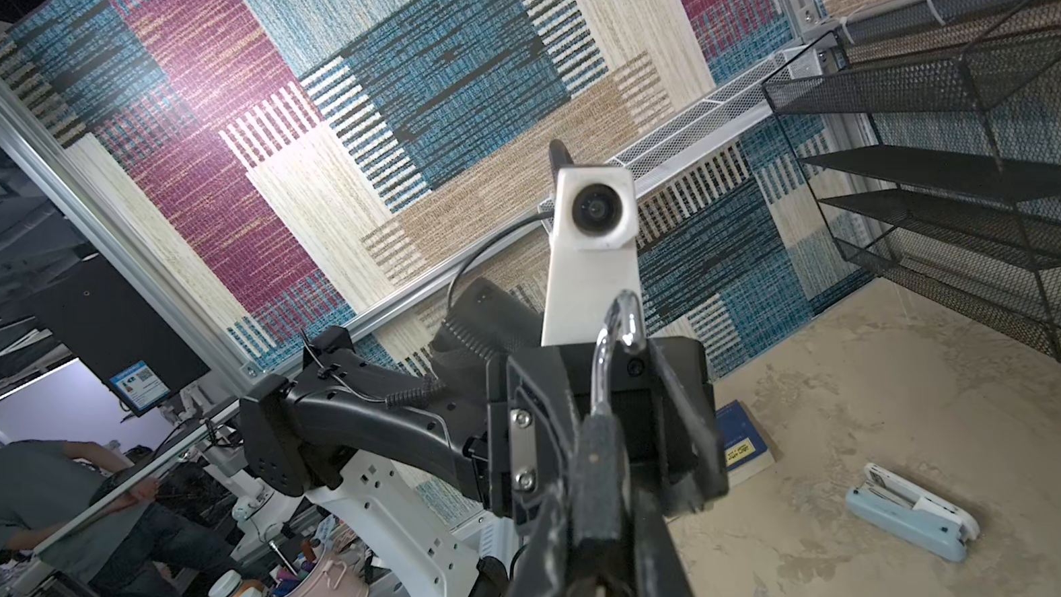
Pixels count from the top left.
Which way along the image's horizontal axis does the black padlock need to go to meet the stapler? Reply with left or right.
right

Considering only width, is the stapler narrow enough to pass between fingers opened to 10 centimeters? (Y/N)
Y

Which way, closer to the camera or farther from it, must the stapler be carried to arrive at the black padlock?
closer

